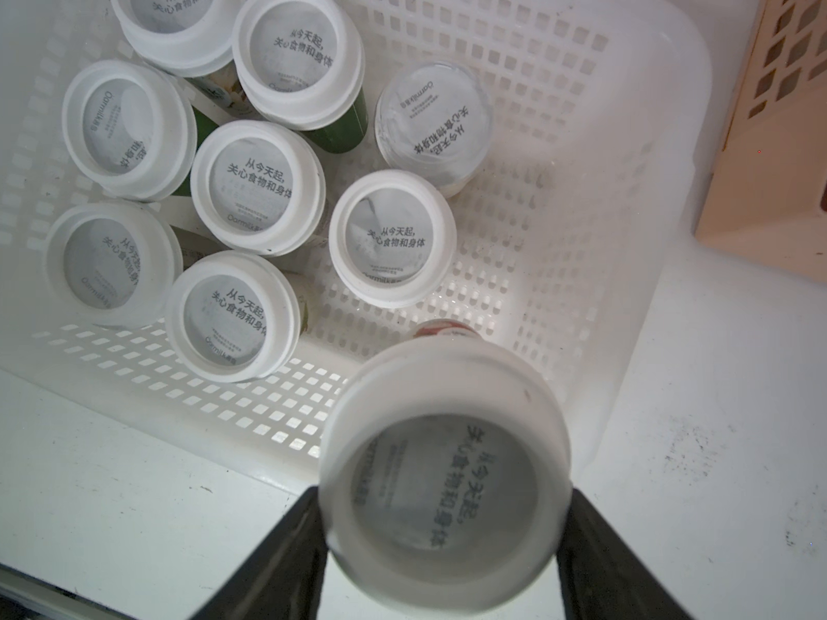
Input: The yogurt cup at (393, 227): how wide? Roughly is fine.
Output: 7 centimetres.
